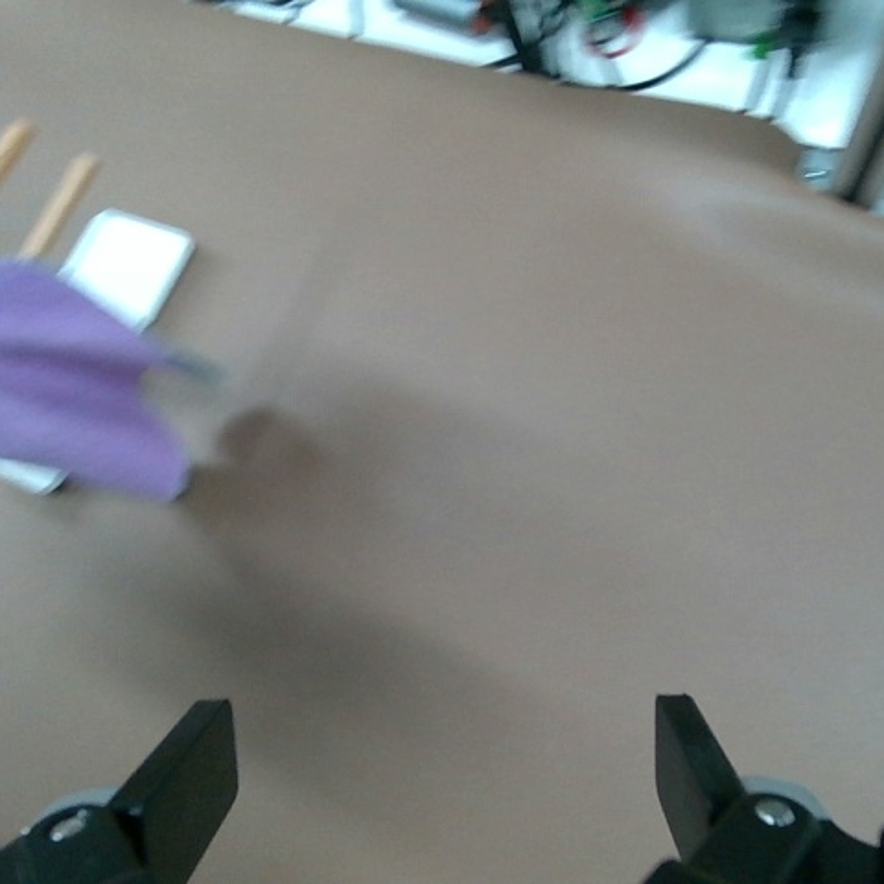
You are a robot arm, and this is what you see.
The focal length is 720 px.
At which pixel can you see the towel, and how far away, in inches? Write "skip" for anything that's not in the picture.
[39, 378], 14.9 inches
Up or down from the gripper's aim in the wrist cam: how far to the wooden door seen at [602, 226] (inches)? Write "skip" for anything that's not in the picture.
skip
